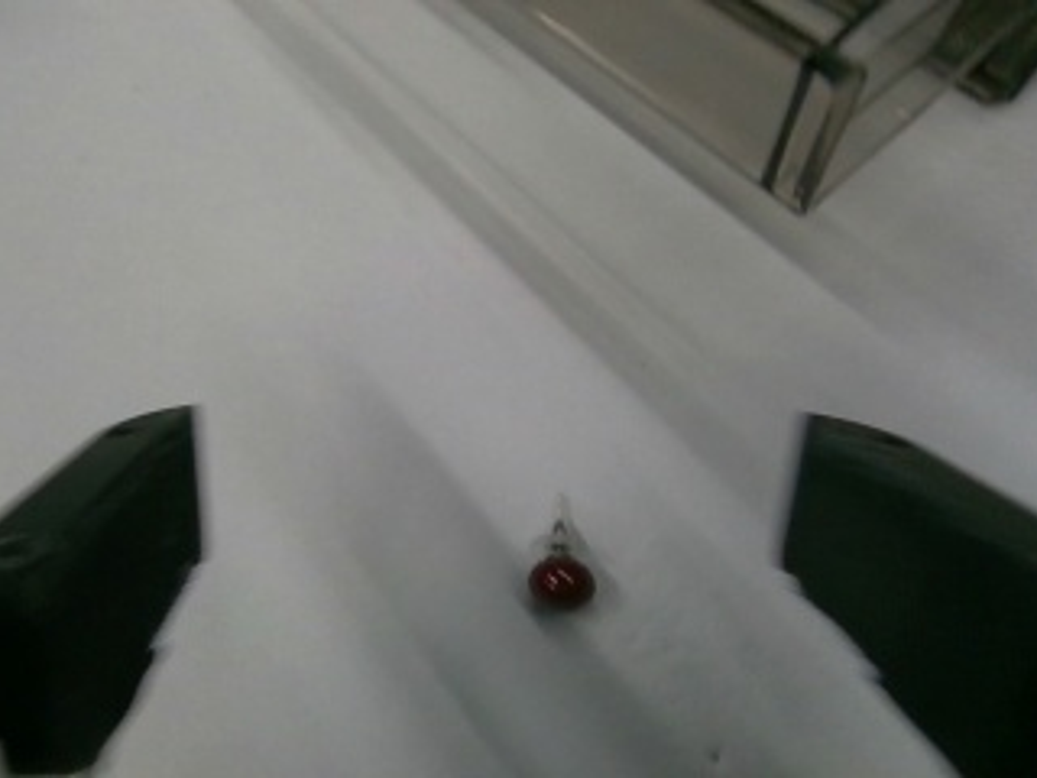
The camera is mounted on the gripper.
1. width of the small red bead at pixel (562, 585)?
11 millimeters
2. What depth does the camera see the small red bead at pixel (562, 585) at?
119 millimeters
